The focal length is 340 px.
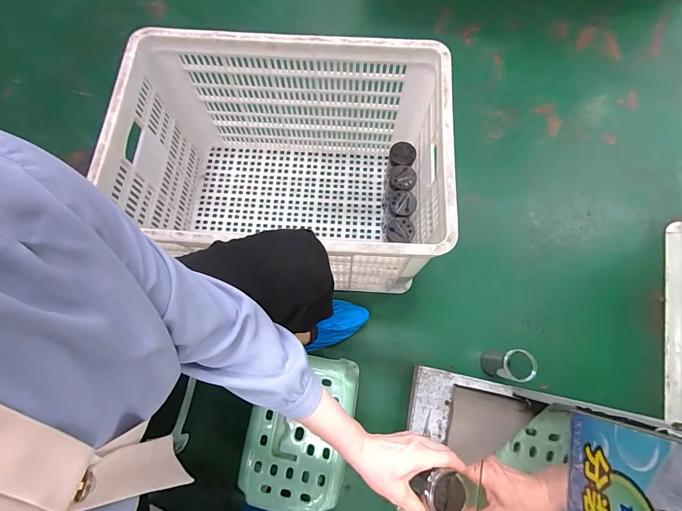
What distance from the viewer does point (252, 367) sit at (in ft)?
1.371

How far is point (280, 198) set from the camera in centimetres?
93.3

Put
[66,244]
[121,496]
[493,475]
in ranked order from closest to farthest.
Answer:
[66,244], [121,496], [493,475]

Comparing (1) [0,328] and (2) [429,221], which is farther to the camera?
(2) [429,221]

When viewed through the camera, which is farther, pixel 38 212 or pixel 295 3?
pixel 295 3

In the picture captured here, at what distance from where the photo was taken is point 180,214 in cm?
83.2

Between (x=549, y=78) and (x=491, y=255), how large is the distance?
54.4cm

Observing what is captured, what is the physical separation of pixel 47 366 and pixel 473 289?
0.873 metres

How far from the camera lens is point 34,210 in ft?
0.665

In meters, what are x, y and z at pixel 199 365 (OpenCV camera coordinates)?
(-0.164, 0.127, 0.397)

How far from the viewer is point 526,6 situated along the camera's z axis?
103.9 centimetres

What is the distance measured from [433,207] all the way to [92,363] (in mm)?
546

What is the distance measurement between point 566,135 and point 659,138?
251 millimetres

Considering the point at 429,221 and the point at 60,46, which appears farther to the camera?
the point at 60,46

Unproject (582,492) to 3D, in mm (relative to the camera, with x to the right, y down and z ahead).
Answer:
(151, 148, 215)

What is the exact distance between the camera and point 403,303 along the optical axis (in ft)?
2.806

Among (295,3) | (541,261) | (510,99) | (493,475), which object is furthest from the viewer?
(295,3)

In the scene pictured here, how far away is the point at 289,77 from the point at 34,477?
72.3 centimetres

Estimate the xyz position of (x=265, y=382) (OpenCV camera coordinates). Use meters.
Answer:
(-0.089, 0.149, 0.403)

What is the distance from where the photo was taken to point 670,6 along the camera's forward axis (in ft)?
3.300

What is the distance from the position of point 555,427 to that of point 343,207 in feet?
2.154

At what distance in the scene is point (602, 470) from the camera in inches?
7.99

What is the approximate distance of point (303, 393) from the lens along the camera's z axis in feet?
1.402
